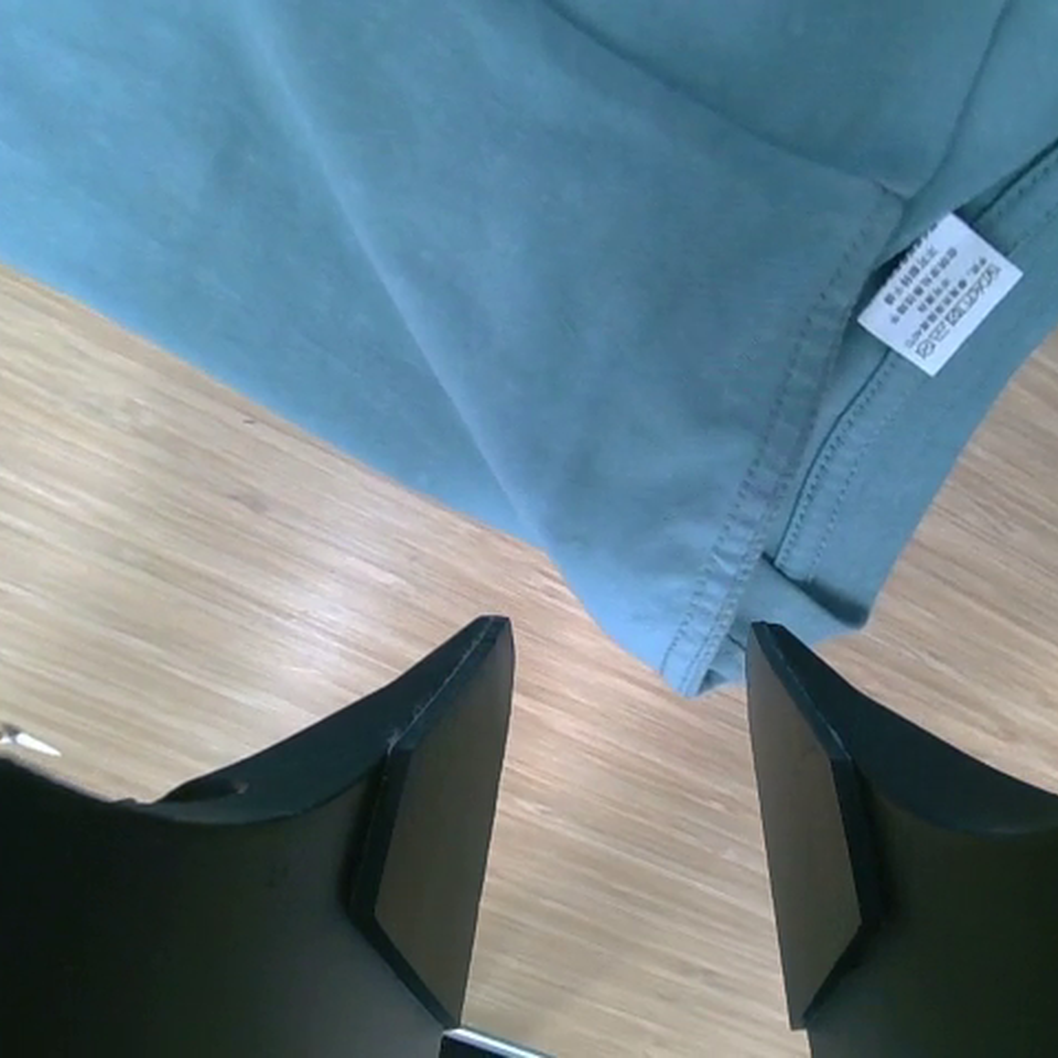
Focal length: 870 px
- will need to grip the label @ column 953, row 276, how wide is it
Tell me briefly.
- Close to 1.0 inches.
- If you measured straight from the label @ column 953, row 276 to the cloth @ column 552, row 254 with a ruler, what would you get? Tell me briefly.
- Looks like 3.0 inches.
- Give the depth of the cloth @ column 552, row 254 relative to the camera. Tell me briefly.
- 6.5 inches from the camera.
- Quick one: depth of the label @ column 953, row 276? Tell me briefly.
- Somewhere near 6.4 inches.
